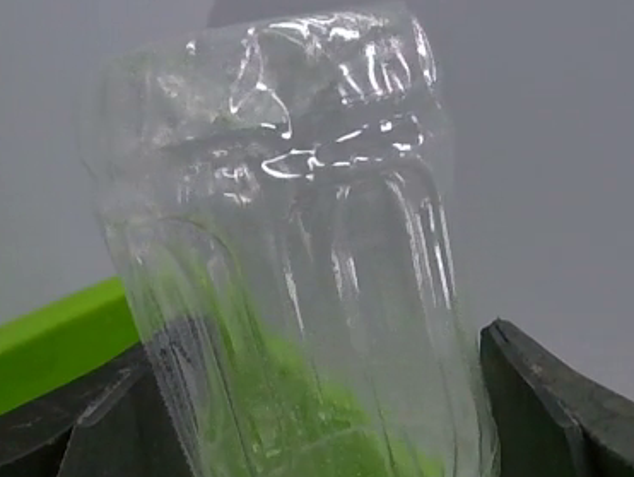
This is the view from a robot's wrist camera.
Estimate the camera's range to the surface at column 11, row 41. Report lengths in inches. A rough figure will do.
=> About 18 in.
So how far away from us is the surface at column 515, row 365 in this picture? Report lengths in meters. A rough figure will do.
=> About 0.11 m.
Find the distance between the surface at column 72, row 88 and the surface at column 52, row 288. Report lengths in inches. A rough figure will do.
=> About 10 in.
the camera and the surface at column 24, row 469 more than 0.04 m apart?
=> Yep.
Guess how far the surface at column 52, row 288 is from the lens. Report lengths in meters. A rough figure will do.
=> About 0.71 m.
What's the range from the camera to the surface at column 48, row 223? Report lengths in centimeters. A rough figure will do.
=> About 64 cm.
